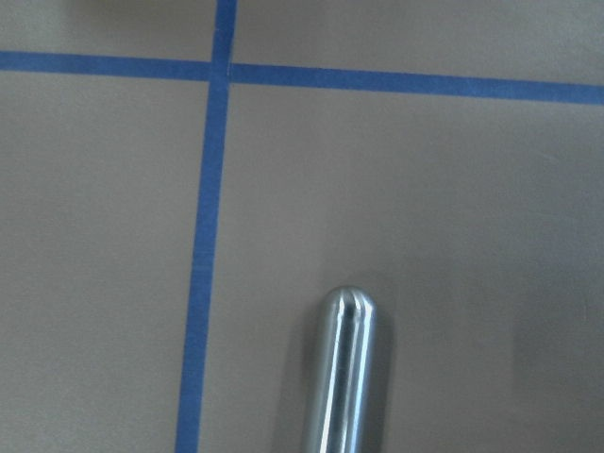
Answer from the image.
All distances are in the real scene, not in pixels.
Question: How far are the spot at 283,163 and the spot at 47,337 from each other?
Answer: 13.0 cm.

Question: From where this photo was taken, how far away is the spot at 33,292?
Answer: 19.6 cm.

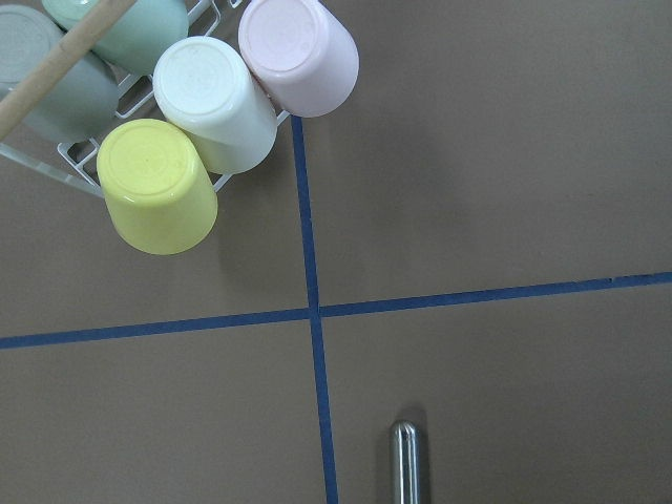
Question: How far are the spot at 244,185 and the spot at 62,340 from each other?
Answer: 21.1 cm.

Question: From where this photo was taken, how far away is the spot at 62,340?
Answer: 43.1 cm.

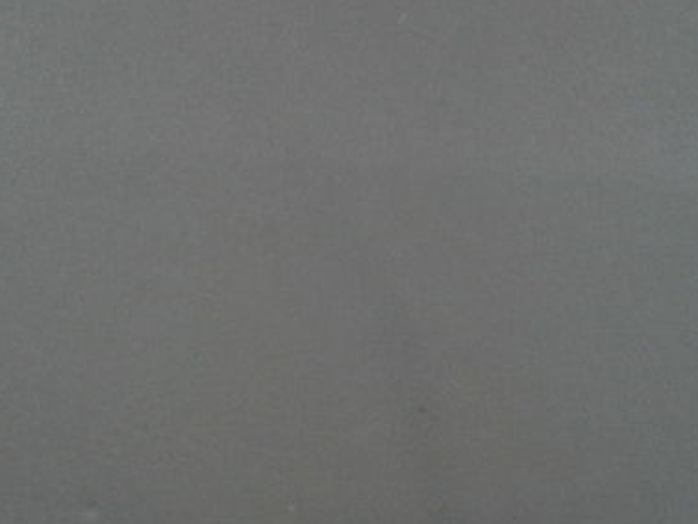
Question: How far are the spot at 330,243 and the spot at 543,497 from each other?
Answer: 6.9 cm.

Question: From where this photo was taken, how far away is the spot at 204,180?
Answer: 19.3 cm.

